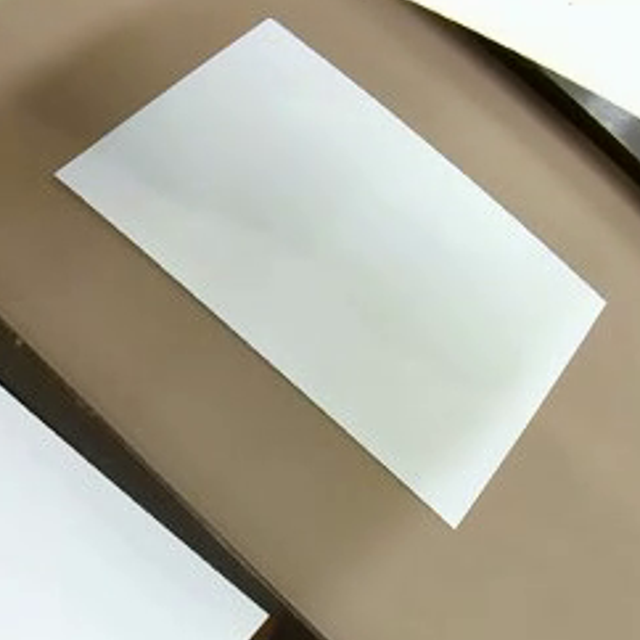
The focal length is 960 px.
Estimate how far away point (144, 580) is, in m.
0.446
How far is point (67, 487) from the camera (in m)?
0.453
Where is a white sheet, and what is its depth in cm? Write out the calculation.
Location: (284, 197)
Edge pixels: (167, 91), (531, 414)
Apparent size = √((531 − 167)² + (414 − 91)²) = 487 px
Real size ≈ 29.4 cm
Depth = focal length × real size ÷ apparent size = 960 × 29.4 ÷ 487 = 58.0 cm
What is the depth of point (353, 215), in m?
0.562
